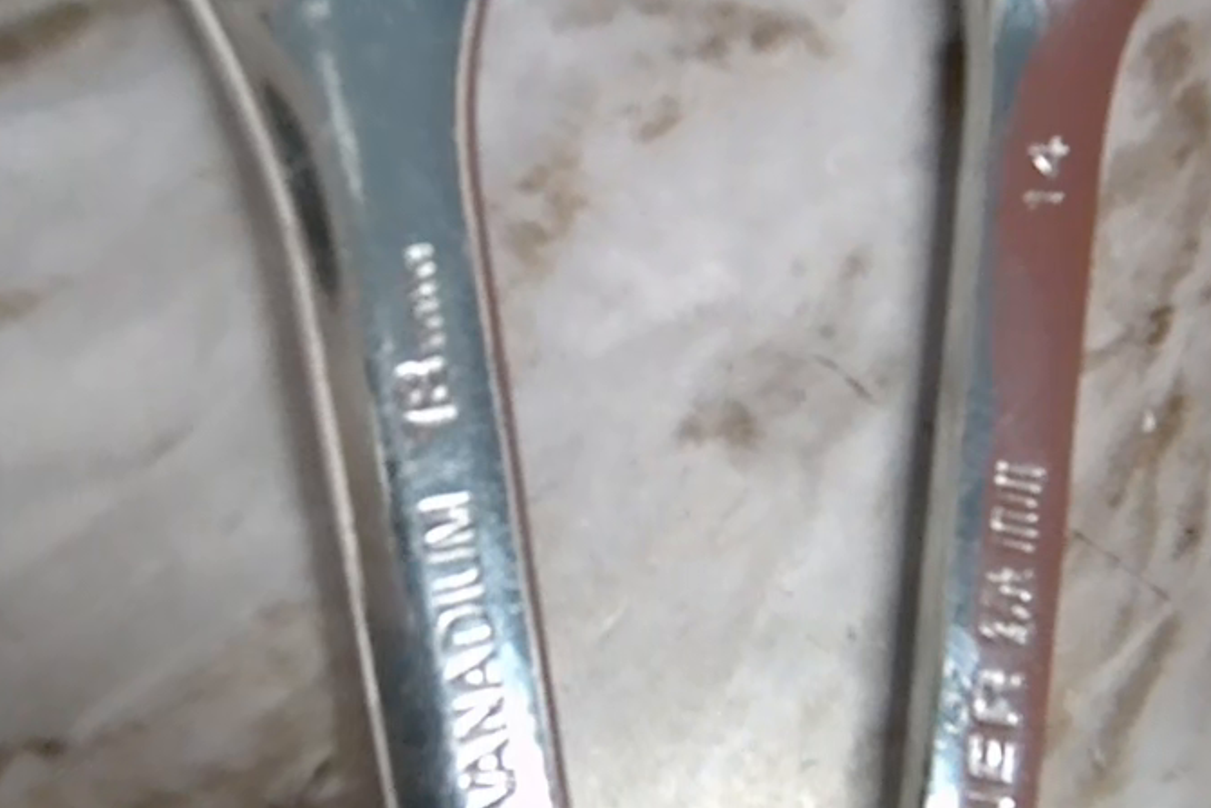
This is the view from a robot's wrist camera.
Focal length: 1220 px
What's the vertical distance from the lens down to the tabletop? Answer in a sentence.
The camera is at 8.5 cm.
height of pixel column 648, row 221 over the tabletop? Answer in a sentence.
Its height is 0.0 cm.
